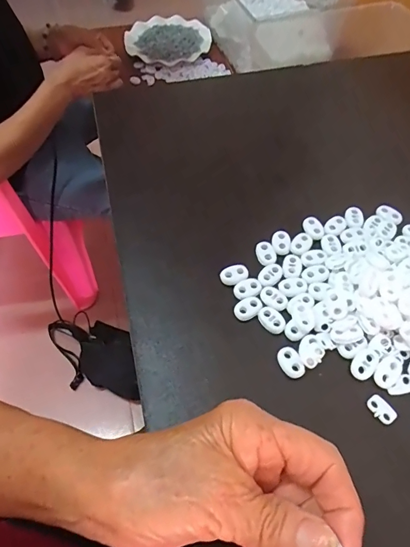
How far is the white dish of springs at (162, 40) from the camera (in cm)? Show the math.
Edge pixels: (124, 42), (212, 39)
Actual size ≈ 19.3 cm
Size in the image = √((212 - 124)² + (42 - 39)²) = 88 px
Focal length ≈ 410 px
Depth = focal length × actual size / size in the image = 410 × 19.3 / 88 = 89.9 cm
